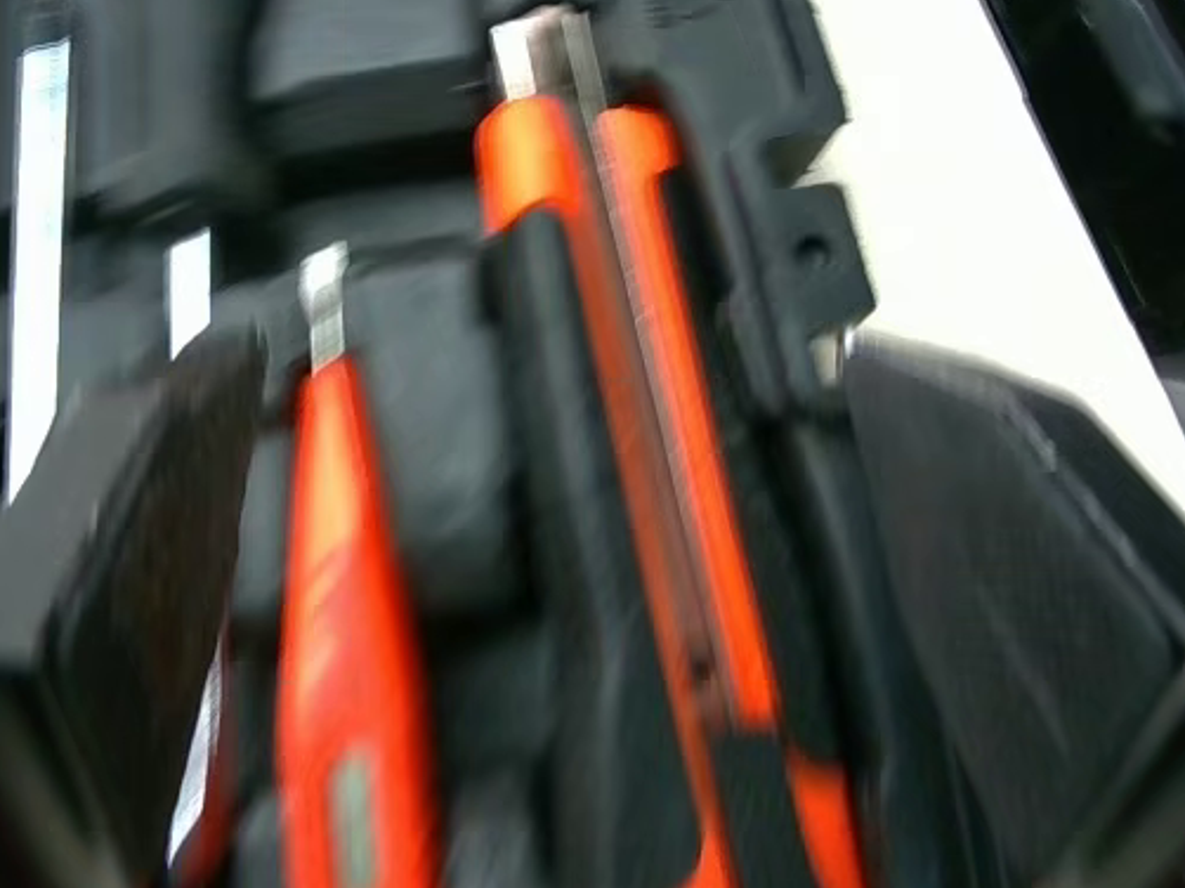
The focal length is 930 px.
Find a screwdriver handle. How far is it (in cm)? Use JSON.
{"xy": [352, 707], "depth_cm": 11.8}
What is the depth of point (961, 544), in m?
0.08
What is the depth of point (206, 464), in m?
0.08
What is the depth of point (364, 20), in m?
0.15
